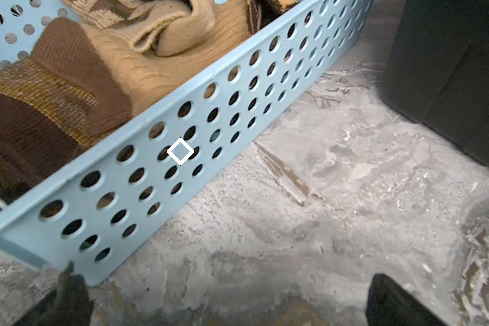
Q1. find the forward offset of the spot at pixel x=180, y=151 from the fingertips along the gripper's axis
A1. In the gripper's forward direction, the gap from the tips to the spot at pixel x=180, y=151 measures 5.5cm.

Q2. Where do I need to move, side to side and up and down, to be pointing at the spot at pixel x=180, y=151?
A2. Relative to where the gripper currently aims, the spot at pixel x=180, y=151 lies 2.3cm left and 1.7cm up.

